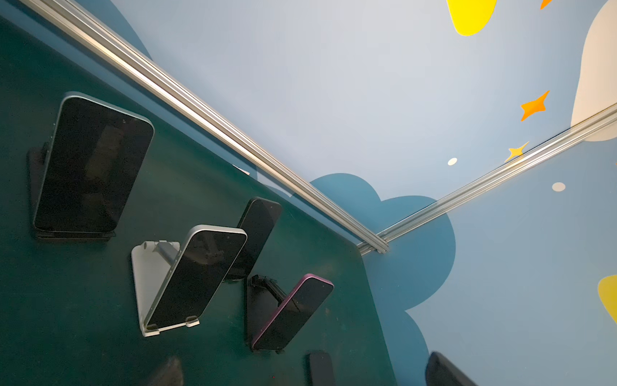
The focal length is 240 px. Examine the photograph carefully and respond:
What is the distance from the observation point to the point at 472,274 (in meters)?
0.69

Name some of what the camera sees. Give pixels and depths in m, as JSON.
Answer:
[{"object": "black stand", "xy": [262, 304], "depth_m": 0.416}]

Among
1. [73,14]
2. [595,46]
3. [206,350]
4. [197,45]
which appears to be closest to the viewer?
[206,350]

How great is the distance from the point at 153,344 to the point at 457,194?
864 millimetres

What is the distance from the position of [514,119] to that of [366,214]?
0.43 metres

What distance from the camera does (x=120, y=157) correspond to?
9.70 inches

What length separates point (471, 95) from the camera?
572mm

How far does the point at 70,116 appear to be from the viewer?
0.682ft

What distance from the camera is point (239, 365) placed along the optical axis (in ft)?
1.09

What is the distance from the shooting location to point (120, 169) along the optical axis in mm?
253

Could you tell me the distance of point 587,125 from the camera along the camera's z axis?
2.215 ft

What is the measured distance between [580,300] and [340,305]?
551mm

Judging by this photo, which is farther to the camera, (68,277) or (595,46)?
(595,46)

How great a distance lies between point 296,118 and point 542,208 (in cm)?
70.1

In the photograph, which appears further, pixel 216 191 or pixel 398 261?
pixel 398 261

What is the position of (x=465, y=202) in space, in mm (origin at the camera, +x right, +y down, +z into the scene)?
(509, 35, 794)

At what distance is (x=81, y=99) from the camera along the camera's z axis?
207 millimetres

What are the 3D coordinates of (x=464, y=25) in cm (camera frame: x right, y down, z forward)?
(27.5, -27.3, 47.3)
